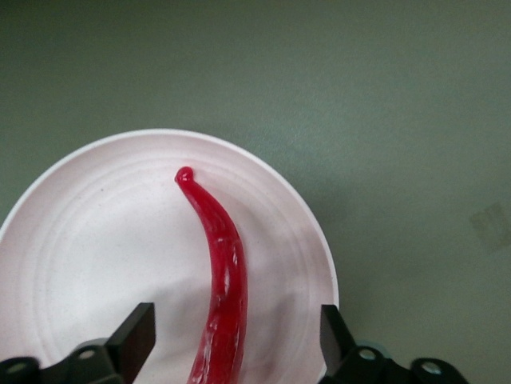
The lateral and vertical move bringing the gripper in line with the red chili pepper is zero inches left and one inch down.
